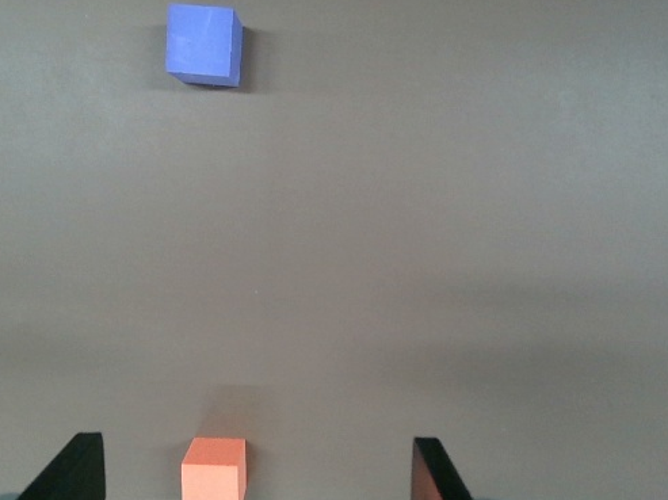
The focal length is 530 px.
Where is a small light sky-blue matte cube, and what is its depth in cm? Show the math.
Pixel: (205, 35)
Opposite edges: (201, 83), (207, 6)
Size in the image = √((207 - 201)² + (83 - 6)²) = 77 px
Actual size ≈ 6.7 cm
Depth = focal length · actual size / size in the image = 530 · 6.7 / 77 = 46.1 cm
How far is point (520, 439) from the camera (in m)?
0.586
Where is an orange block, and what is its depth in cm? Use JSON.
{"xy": [214, 464], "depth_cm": 54.3}
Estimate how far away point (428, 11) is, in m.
0.516
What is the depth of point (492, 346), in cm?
57.0
